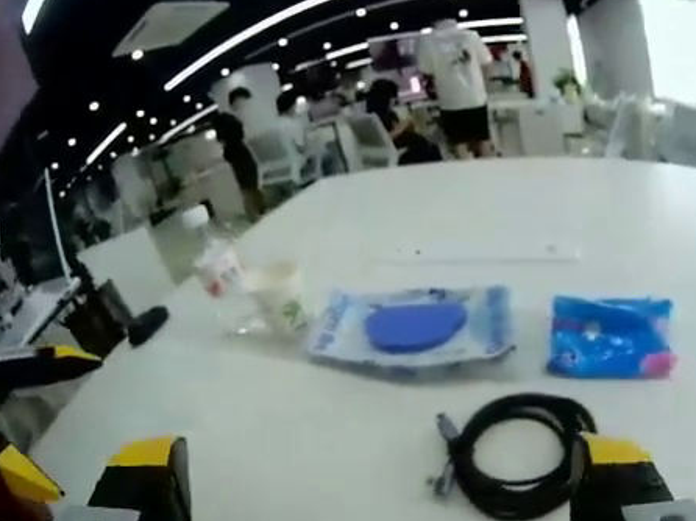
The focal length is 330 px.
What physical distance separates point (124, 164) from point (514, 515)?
5.86 meters

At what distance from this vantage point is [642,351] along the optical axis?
19.4 centimetres

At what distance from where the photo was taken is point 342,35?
4596 millimetres

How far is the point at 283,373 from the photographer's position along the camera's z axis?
334mm

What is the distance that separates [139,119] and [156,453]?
6.04 metres

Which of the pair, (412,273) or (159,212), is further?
(159,212)

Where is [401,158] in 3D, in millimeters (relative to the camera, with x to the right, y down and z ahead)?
(391, -775, 2390)

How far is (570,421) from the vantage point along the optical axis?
0.18m

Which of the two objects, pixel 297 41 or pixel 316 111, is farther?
pixel 297 41

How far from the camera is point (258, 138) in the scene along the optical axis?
9.161 feet

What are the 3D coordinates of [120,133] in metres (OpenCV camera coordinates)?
(-3.706, -2.168, 4.180)

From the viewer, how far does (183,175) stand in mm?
4922

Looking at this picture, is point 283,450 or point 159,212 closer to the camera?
point 283,450

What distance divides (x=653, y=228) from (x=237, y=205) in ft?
14.55

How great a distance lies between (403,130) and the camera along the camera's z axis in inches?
92.69

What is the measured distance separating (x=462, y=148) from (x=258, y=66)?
3982mm

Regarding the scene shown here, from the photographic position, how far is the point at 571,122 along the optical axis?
2273 mm
